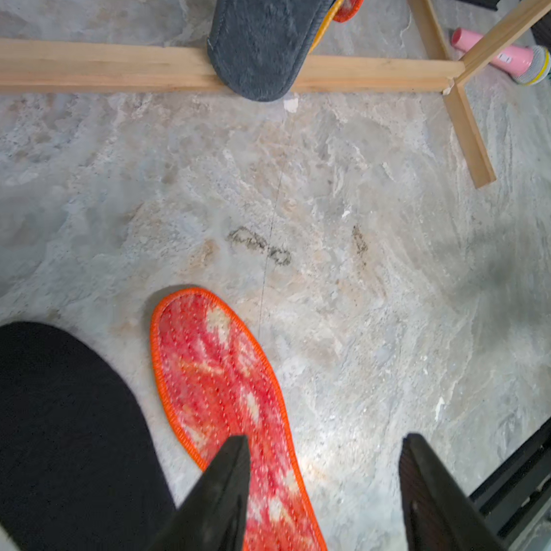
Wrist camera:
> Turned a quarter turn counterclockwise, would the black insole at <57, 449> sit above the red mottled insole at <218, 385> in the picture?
no
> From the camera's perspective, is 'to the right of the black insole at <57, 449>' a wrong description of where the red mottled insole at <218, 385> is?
no
